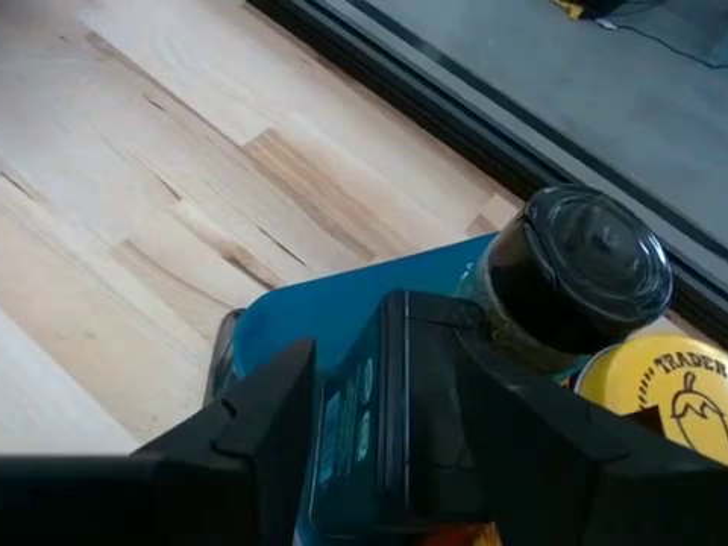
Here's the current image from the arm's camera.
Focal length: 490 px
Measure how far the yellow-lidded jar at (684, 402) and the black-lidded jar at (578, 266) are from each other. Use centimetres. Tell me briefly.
Best guess: 3.8 cm.
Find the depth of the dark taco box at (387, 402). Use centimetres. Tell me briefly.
About 12.1 cm.
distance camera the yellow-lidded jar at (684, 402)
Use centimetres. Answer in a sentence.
I'd estimate 10.8 cm.
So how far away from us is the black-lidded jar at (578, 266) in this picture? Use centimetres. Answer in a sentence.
I'd estimate 12.6 cm.
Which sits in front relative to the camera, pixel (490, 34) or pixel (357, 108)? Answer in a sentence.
It's pixel (357, 108).
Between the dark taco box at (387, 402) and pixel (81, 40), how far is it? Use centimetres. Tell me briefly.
Estimated: 26.9 cm.
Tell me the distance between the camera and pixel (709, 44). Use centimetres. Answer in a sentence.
Its depth is about 241.1 cm.
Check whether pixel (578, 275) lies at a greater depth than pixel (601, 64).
No.
